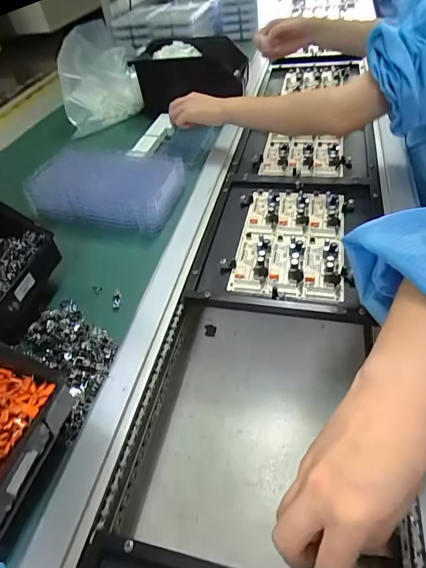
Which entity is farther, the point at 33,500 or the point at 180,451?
the point at 180,451

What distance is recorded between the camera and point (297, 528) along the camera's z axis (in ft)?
0.757

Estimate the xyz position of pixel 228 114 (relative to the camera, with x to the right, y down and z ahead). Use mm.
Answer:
(26, -273, 581)

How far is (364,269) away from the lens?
1.229ft

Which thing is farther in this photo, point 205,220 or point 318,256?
point 205,220

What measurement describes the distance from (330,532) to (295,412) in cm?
22.3

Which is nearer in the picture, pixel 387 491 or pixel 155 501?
pixel 387 491

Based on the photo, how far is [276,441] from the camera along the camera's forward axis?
16.60 inches

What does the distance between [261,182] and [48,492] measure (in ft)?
1.605

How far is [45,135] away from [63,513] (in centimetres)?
72.9

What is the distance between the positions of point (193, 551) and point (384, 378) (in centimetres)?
26.2

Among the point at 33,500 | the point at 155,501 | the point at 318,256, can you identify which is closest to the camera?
the point at 33,500

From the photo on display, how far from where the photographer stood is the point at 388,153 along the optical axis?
573 mm

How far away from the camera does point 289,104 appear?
1.719 ft

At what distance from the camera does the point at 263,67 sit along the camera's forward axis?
3.388 ft

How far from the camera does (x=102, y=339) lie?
40.0cm

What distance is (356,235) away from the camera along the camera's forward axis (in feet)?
1.150

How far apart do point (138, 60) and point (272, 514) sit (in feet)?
2.703

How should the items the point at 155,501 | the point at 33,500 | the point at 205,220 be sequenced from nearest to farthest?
the point at 33,500
the point at 155,501
the point at 205,220

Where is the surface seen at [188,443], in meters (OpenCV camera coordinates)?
(-0.029, 0.189, 0.429)

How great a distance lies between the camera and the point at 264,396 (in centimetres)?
45.9

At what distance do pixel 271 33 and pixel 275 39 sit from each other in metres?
0.046

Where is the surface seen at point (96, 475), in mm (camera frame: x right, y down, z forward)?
(-100, 165, 312)
